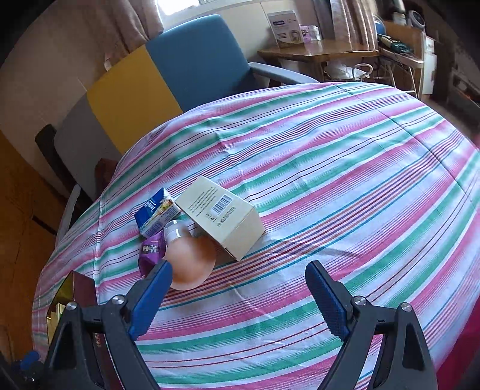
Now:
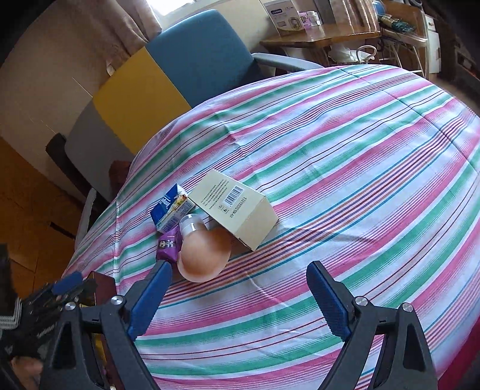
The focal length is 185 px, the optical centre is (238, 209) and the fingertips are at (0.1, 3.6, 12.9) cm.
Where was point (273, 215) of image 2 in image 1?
[260, 226]
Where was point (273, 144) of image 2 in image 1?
[263, 154]
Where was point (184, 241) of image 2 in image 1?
[168, 247]
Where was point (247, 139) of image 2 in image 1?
[237, 148]
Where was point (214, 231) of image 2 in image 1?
[199, 239]
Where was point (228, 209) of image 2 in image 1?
[216, 218]
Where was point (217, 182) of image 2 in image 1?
[206, 190]
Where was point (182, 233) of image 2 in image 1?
[167, 239]
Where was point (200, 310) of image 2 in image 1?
[181, 318]
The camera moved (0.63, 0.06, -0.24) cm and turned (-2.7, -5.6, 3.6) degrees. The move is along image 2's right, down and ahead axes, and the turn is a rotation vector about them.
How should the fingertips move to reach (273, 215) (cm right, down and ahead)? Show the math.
In image 1: (260, 226)
Lens distortion: small
Corrected for the turn = (260, 226) rotated by (2.7, 5.6, -3.6) degrees = (279, 215)
Shift in x = 279 - 273 = 6 px, too small to triangulate
Depth by eye ≈ 20.4 cm
Right of the camera = (x - centre x) × depth / focal length = (273 - 238) × 20.4 / 185 = 3.9 cm
Down from the camera = (y - centre y) × depth / focal length = (215 - 209) × 20.4 / 185 = 0.7 cm
From the fingertips = (right, down, depth) - fingertips = (3.9, 0.7, 20.4) - (0.1, 3.6, 12.9) = (3.8, -2.9, 7.5) cm
Between the fingers? no
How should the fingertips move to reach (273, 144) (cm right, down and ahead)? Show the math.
In image 1: (263, 154)
Lens distortion: small
Corrected for the turn = (263, 154) rotated by (2.7, 5.6, -3.6) degrees = (278, 141)
Shift in x = 278 - 273 = 5 px, too small to triangulate
Depth by eye ≈ 27.8 cm
Right of the camera ≈ 5.5 cm
Down from the camera ≈ -10.4 cm
From the fingertips = (right, down, depth) - fingertips = (5.5, -10.4, 27.8) - (0.1, 3.6, 12.9) = (5.4, -14.0, 14.9) cm
Between the fingers? no
